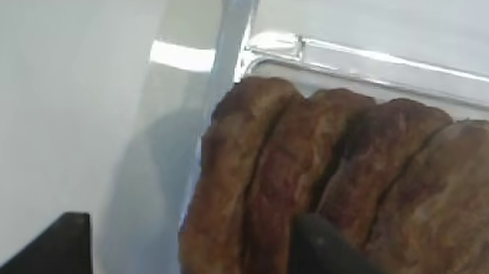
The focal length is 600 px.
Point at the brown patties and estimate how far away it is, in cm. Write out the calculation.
Position in the image: (353, 191)
Edge pixels: (343, 139), (398, 178)
Span in pixels = sqrt((398 - 343)^2 + (178 - 139)^2) = 67 px
True span: about 2.3 cm
Depth = focal length * true span / span in pixels = 600 * 2.3 / 67 = 20.6 cm
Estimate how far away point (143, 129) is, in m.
0.26
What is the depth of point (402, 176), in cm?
20.6
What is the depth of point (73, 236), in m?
0.10
